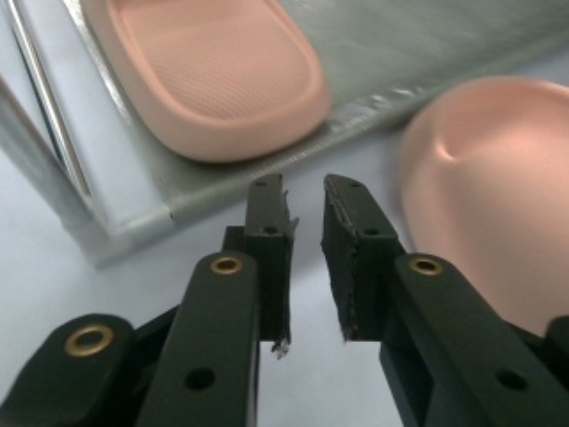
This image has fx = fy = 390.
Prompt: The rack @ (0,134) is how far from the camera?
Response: The camera is 9.1 centimetres from the rack @ (0,134).

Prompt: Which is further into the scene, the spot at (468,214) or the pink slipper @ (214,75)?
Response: The pink slipper @ (214,75), I'd say.

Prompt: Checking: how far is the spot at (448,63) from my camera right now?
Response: 22.4 centimetres.

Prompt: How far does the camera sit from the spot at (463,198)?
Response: I'd say 13.3 centimetres.

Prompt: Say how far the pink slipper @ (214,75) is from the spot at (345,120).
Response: Around 6.8 centimetres, point to point.

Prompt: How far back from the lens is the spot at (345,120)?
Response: About 19.3 centimetres.

